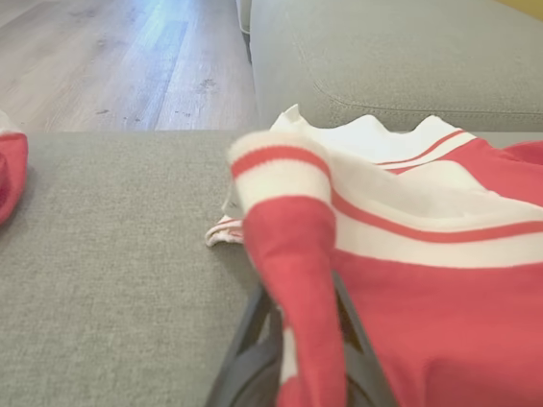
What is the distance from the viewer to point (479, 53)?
24.53 inches

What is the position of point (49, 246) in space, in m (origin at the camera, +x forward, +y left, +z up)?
(0.218, 0.101, -0.020)

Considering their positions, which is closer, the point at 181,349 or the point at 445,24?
the point at 181,349

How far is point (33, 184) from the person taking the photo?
26.9 cm

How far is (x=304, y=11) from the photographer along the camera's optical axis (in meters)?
0.847

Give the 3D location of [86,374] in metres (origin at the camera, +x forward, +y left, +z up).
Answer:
(0.159, 0.063, -0.059)

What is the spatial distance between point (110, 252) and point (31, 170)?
11.0cm

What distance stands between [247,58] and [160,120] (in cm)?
63.8

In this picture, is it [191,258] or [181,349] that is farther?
[191,258]

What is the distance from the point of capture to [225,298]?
0.623ft

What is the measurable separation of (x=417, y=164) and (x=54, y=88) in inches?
54.49

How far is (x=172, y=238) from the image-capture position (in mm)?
224

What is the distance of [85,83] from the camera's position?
1484 mm

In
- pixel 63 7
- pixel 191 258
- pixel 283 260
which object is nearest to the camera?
pixel 283 260

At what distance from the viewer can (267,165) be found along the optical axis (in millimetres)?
89

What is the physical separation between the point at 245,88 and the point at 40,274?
4.500 feet

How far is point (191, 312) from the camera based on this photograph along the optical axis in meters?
0.183

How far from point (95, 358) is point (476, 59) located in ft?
1.963

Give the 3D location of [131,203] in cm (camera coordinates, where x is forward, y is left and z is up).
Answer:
(25.2, 7.3, -0.1)

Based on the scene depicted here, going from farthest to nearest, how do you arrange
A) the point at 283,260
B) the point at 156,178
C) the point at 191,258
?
the point at 156,178 → the point at 191,258 → the point at 283,260

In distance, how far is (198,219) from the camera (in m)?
0.239

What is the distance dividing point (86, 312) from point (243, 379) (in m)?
0.132

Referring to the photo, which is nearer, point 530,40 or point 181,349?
point 181,349
